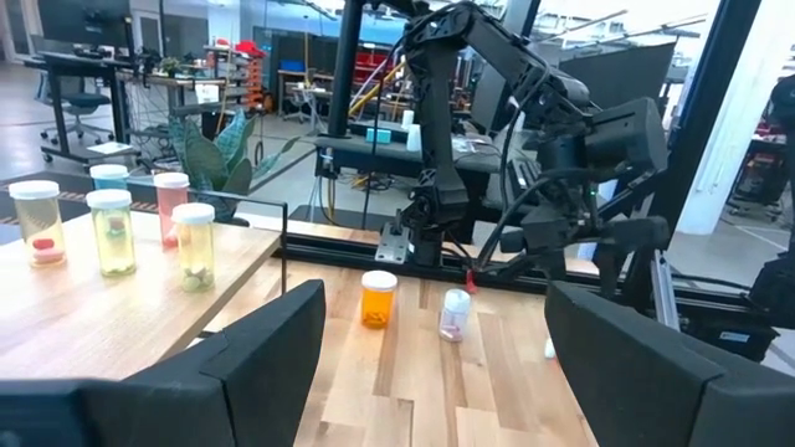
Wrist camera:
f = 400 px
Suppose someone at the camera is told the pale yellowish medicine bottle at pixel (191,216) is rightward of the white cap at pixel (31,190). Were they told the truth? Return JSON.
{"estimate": "yes"}

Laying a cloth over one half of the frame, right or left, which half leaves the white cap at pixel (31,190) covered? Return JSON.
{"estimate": "left"}

